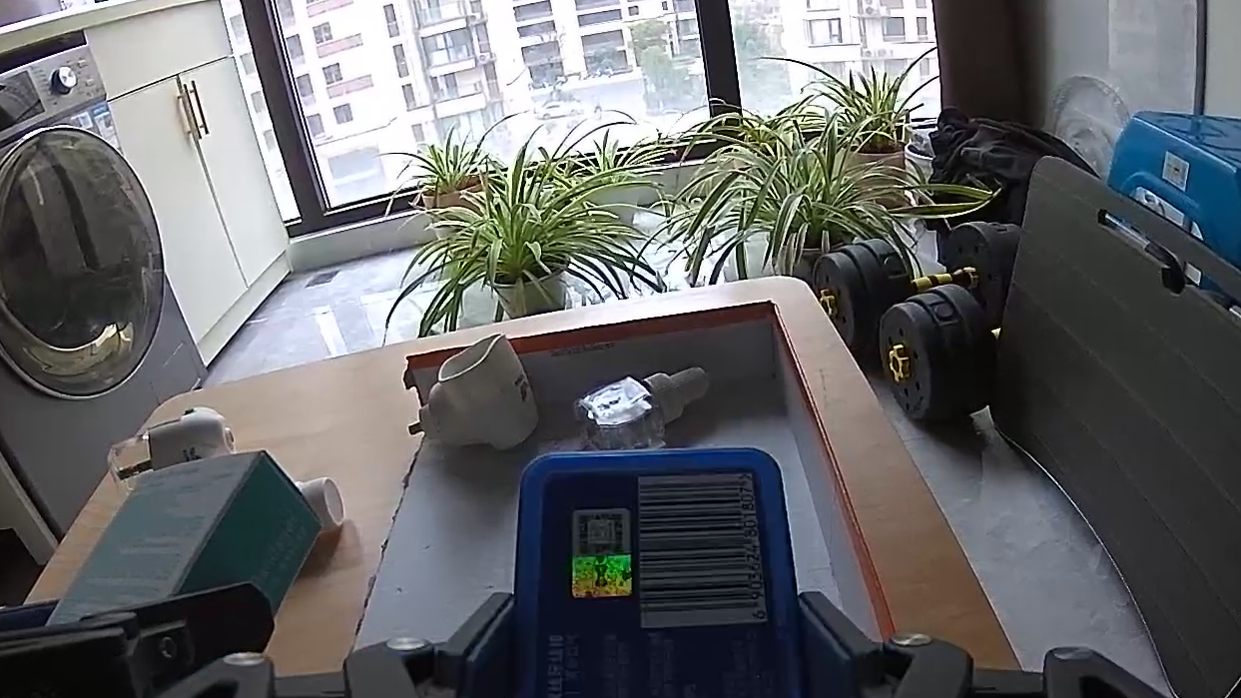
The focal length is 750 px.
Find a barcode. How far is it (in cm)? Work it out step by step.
Location: (700, 562)
Endpoints: (638, 553), (760, 547)
Apparent size = √((760 − 638)² + (553 − 547)²) = 122 px
Physical size ≈ 2.2 cm
Depth = focal length × physical size / apparent size = 750 × 2.2 / 122 = 13.5 cm
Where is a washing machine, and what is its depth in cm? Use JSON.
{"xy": [40, 288], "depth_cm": 90.3}
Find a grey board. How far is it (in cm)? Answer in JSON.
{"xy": [1216, 454], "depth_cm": 53.3}
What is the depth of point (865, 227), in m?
1.199
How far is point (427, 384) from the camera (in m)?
0.448
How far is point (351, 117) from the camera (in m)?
1.819
